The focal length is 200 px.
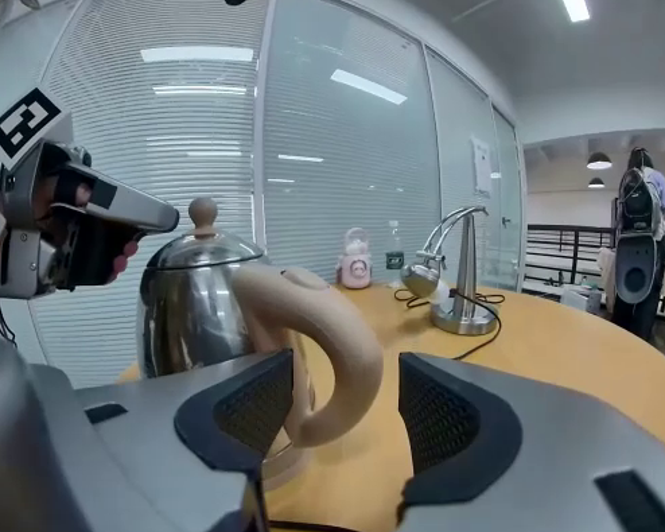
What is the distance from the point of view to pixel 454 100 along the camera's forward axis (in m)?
1.143

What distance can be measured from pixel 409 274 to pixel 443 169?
1218 millimetres

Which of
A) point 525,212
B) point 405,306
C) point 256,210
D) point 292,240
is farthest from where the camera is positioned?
point 525,212

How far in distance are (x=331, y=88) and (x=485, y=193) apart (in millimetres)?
1542

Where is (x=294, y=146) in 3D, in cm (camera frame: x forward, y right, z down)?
(74.0, -16.0, -48.2)

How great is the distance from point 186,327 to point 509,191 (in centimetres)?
279.9

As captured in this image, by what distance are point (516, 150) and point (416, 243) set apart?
2474 mm

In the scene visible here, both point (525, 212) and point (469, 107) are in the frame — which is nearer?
point (469, 107)

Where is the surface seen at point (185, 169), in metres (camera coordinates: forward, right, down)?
(0.587, -0.524, -0.332)

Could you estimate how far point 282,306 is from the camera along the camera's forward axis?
10.8 centimetres

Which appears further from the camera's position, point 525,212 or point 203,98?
point 525,212

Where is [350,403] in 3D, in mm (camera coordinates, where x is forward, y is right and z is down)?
(101, 9, 76)

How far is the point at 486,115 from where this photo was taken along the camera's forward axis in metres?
1.402

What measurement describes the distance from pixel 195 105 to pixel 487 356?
1.092 meters

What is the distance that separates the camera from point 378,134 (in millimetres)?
898

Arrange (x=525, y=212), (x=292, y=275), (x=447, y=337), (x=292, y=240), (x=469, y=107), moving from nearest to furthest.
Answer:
(x=292, y=275) → (x=447, y=337) → (x=292, y=240) → (x=469, y=107) → (x=525, y=212)

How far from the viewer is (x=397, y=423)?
7.28 inches

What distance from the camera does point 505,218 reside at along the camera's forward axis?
1.731 m

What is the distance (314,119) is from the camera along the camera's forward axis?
751mm

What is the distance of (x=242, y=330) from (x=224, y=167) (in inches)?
29.04

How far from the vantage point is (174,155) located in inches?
22.02

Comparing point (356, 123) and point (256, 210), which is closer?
point (256, 210)

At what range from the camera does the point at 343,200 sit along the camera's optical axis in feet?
2.864
